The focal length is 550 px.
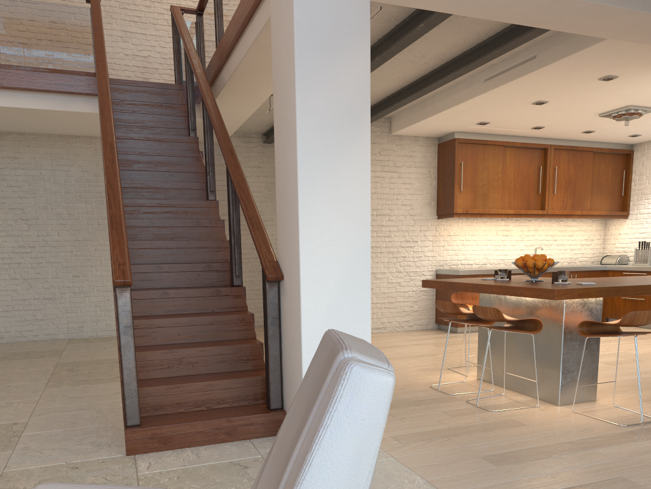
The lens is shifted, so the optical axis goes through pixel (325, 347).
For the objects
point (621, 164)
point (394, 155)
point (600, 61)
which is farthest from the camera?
point (621, 164)

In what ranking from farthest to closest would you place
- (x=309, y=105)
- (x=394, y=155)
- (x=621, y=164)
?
(x=621, y=164) → (x=394, y=155) → (x=309, y=105)

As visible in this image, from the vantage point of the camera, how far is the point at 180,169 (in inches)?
217

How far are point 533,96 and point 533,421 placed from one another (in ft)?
13.0

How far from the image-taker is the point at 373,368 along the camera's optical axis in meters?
0.92

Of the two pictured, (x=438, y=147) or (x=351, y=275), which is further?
(x=438, y=147)

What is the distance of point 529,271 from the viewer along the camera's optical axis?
177 inches

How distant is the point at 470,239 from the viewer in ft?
28.0

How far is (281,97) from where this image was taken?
3.23 metres

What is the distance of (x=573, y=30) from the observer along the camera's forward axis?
159 inches

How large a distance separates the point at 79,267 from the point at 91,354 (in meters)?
1.88

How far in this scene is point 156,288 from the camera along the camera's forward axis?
437cm

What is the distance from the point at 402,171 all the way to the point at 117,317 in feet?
18.9

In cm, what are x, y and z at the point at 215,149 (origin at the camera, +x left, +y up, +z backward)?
(98, 176, -494)

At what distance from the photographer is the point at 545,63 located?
5.03 m

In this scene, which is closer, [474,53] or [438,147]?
[474,53]

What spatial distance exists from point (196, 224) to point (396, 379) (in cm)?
230

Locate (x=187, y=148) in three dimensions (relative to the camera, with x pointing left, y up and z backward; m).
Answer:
(1.49, 2.15, -5.98)

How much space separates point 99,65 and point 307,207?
327 centimetres

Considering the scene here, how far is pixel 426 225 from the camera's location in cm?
823

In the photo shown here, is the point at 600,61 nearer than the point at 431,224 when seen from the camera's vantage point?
Yes

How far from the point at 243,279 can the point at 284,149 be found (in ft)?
4.09

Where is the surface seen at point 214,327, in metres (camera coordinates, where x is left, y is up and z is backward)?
(0.83, 0.15, -4.13)
